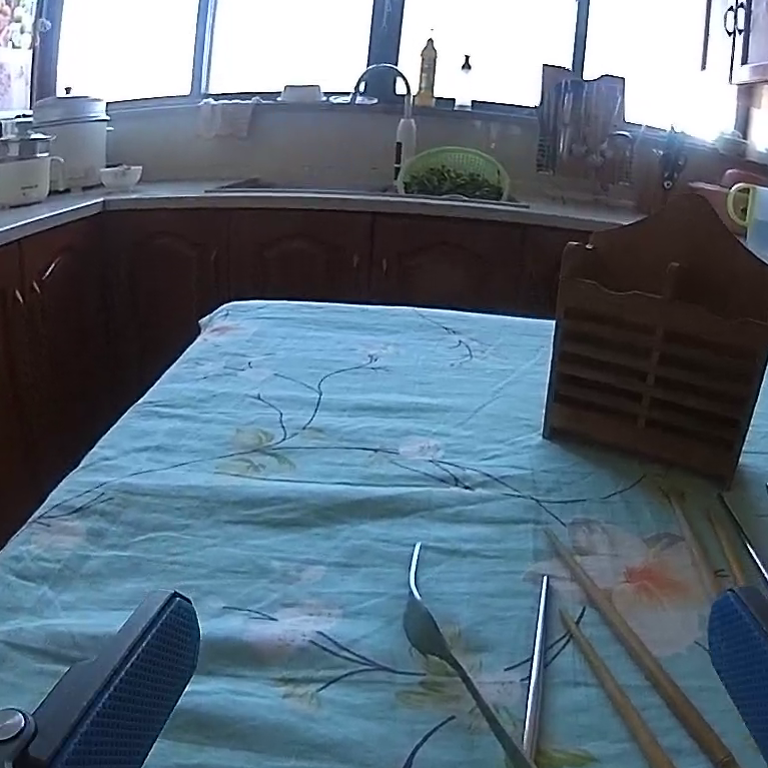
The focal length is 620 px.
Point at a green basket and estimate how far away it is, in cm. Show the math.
Location: (453, 176)
Opposite edges: (404, 168), (509, 176)
Size in the image = sqrt((509 - 404)**2 + (176 - 168)**2) = 105 px
Actual size ~ 30.9 cm
Distance from the camera = focal length * actual size / size in the image = 620 * 30.9 / 105 = 182.5 cm
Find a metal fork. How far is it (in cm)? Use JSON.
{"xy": [488, 702], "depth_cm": 23.5}
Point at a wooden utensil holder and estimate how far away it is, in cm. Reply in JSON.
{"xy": [658, 351], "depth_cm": 41.1}
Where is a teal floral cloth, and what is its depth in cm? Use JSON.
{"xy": [297, 432], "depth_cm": 43.4}
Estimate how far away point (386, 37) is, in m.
1.86
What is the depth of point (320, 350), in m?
0.58
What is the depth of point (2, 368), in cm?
103.9
